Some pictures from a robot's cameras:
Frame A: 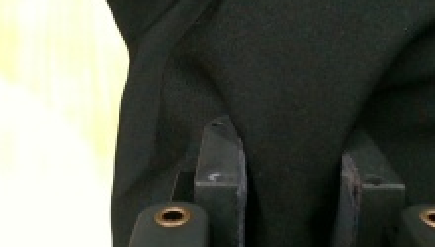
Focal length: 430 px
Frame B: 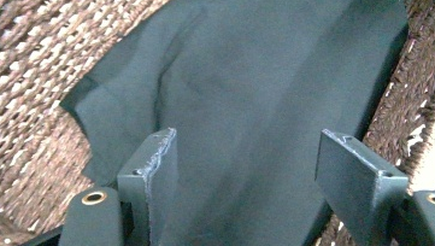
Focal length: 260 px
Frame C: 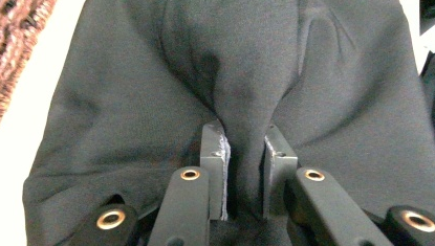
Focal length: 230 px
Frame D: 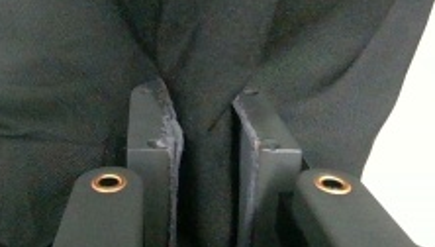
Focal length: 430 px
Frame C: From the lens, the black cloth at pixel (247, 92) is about 85 millimetres away.
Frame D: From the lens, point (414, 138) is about 424 millimetres away.
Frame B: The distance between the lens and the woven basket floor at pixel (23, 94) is 198 millimetres.
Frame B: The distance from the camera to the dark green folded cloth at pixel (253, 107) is 183 millimetres.
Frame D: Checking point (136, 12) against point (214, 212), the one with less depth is point (214, 212).
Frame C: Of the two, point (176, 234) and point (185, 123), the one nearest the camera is point (176, 234).
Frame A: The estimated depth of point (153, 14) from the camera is 205 millimetres.
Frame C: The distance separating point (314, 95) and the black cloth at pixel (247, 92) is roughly 48 millimetres.
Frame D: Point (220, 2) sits 93 millimetres from the camera.
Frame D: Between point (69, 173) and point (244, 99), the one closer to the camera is point (244, 99).
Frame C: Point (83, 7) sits 125 millimetres from the camera.
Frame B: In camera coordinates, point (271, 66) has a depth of 187 millimetres.
